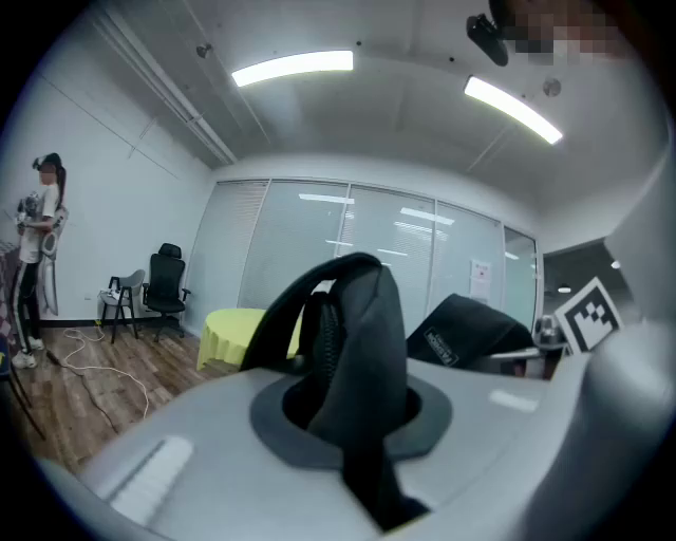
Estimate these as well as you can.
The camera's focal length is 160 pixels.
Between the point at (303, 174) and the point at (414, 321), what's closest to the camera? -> The point at (414, 321)
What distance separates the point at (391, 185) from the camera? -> 6.1 ft
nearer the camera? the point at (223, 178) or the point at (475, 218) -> The point at (475, 218)
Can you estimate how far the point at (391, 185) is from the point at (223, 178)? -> 8.7 ft
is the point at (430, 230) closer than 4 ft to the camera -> No
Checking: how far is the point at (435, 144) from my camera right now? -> 6.3 ft
